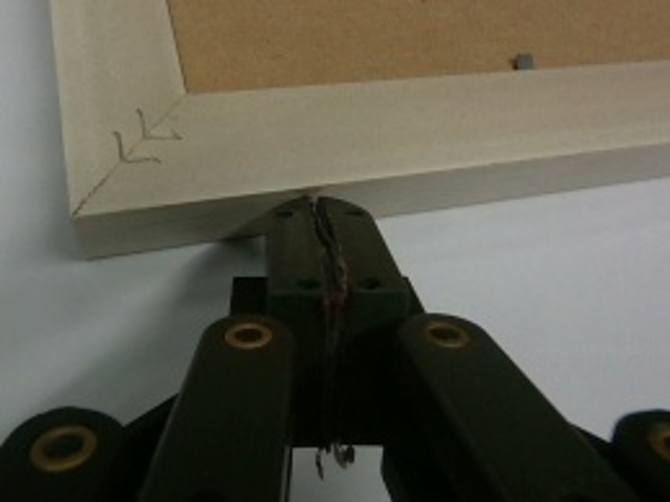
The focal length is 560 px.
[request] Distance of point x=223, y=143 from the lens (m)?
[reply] approx. 0.11 m
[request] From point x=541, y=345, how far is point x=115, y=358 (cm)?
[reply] approx. 11 cm
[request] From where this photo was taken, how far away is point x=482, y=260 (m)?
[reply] approx. 0.16 m
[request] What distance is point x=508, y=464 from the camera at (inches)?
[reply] approx. 2 in
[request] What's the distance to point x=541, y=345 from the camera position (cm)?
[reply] approx. 16 cm
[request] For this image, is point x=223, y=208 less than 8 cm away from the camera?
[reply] no
